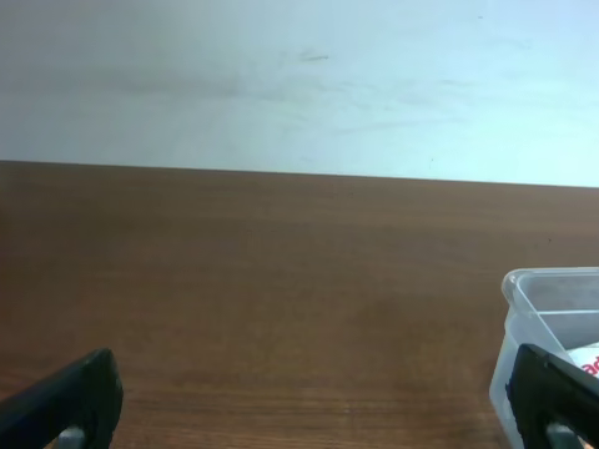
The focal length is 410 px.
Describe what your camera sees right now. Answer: A mostly bare brown wooden surface meets a pale wall, with a translucent plastic bin partly in view on the right and dark gripper fingers at the lower corners.
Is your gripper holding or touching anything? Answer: My gripper doesn't appear to be holding anything; its fingers are wide apart with nothing between them.
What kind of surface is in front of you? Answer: A brown wooden surface
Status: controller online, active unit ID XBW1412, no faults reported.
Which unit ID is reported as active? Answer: The active unit ID is XBW1412.
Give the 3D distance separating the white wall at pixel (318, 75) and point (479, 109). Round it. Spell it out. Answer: Nine inches.
